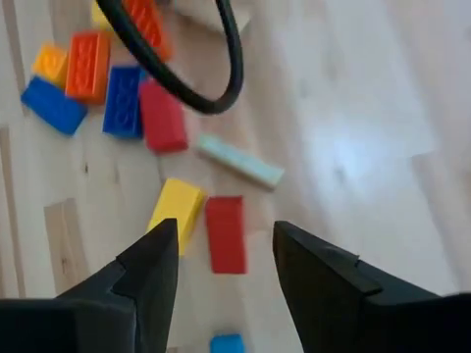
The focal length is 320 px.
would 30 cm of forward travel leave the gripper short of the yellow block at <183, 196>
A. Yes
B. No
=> B
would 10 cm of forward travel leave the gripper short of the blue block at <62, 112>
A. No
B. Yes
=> B
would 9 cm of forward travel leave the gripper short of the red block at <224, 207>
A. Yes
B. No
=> A
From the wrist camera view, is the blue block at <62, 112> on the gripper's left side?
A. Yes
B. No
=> A
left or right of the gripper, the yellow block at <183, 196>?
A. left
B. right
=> A
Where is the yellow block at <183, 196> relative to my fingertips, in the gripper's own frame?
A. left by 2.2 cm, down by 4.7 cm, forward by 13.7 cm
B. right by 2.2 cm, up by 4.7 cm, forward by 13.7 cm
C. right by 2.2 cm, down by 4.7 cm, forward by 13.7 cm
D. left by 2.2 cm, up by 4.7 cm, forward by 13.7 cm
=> A
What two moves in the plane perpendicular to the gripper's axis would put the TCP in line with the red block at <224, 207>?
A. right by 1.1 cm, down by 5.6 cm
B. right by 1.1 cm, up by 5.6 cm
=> A
